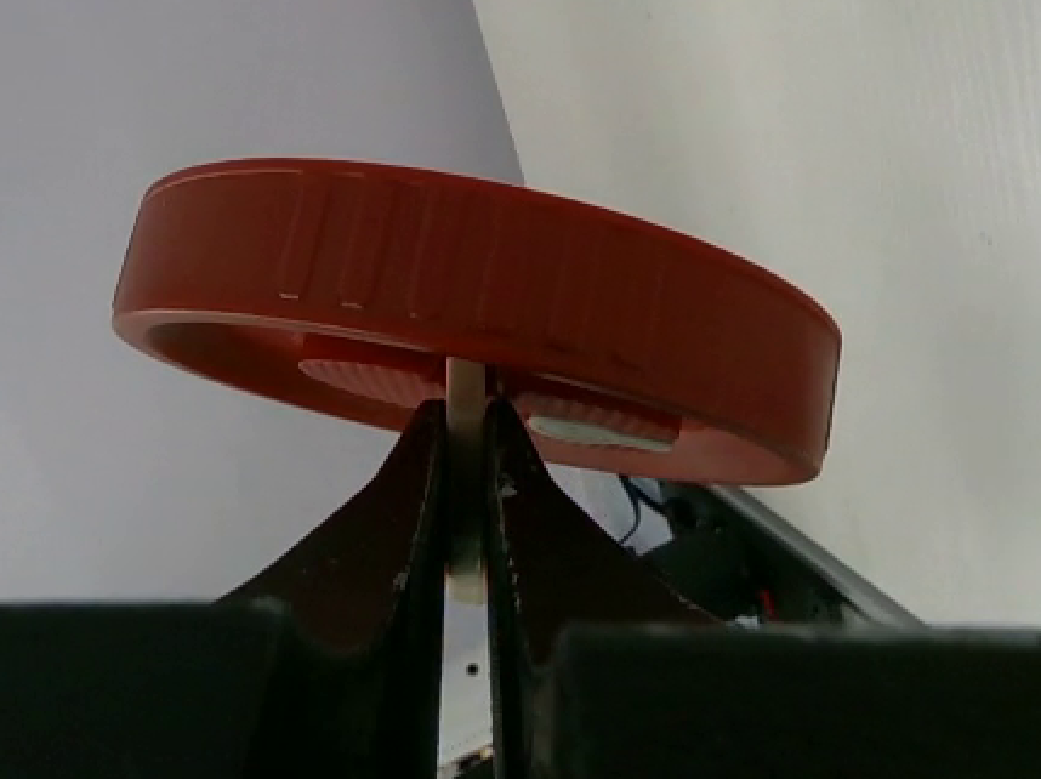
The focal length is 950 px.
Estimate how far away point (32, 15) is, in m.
0.695
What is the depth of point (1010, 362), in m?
0.337
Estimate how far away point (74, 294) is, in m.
0.748
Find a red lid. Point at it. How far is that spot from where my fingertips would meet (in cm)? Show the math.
Where the fingertips would meet: at (468, 402), depth ≈ 14.9 cm
Red lid: at (306, 282), depth ≈ 11.1 cm
Forward = object depth − fingertip depth = 11.1 − 14.9 = -3.8 cm
Right of the fingertips ≈ -1.8 cm
Down from the fingertips ≈ -1.9 cm
Total distance = √(forward² + right² + down²) = √((-3.8)² + (-1.8)² + (-1.9)²) = 4.6 cm
